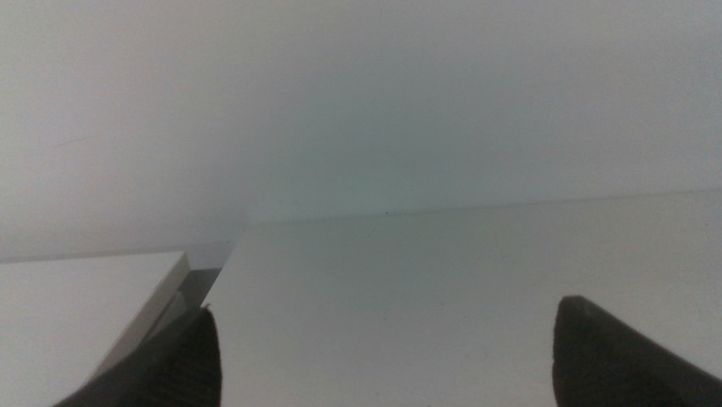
Operator: Give me the range from the camera to the point at (460, 118).
Robot: Roughly 0.607 m from the viewpoint.
Operator: Identify the one closer to the camera: the point at (448, 163) or the point at (500, 368).
Robot: The point at (500, 368) is closer.
Operator: Farther one, the point at (64, 146) or the point at (328, 399)?
Robot: The point at (64, 146) is more distant.
